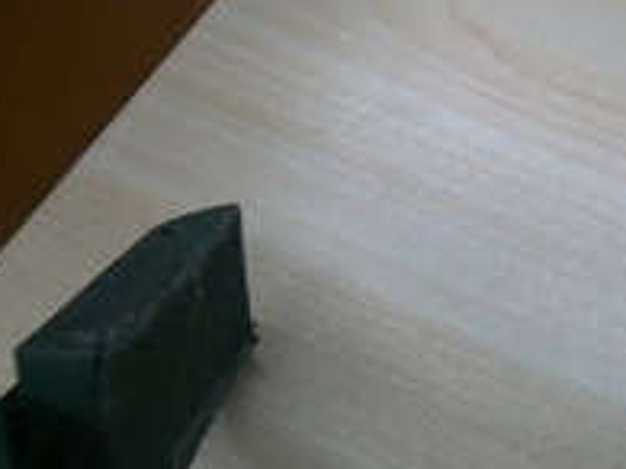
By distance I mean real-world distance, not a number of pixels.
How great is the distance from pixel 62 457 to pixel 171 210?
60mm

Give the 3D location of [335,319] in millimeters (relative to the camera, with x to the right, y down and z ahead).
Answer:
(4, 13, 107)

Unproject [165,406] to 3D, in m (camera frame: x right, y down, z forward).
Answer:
(-0.014, 0.017, 0.073)

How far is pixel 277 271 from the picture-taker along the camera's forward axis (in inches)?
4.43

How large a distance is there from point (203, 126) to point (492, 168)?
5.1 centimetres

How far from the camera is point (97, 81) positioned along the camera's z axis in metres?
0.125

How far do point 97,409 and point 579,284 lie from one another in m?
0.070

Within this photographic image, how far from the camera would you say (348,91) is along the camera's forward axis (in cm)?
12.6

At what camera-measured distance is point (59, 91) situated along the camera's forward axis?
11.9cm

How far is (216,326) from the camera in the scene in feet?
0.273

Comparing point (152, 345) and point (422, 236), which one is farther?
point (422, 236)

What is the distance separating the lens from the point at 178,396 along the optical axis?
0.246 ft

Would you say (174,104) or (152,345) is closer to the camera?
(152,345)

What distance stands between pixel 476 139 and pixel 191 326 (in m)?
0.062

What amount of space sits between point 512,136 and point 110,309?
0.242 ft

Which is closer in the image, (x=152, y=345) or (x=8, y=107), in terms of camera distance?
(x=152, y=345)

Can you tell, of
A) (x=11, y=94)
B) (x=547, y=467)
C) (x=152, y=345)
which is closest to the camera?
(x=152, y=345)

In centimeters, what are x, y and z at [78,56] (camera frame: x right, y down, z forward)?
(-3.6, -2.9, 11.9)

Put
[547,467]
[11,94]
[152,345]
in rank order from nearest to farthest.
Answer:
[152,345]
[547,467]
[11,94]

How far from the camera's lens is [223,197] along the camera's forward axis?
12.0 centimetres

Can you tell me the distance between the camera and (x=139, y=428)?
0.224 feet

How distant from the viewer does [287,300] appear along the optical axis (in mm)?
110
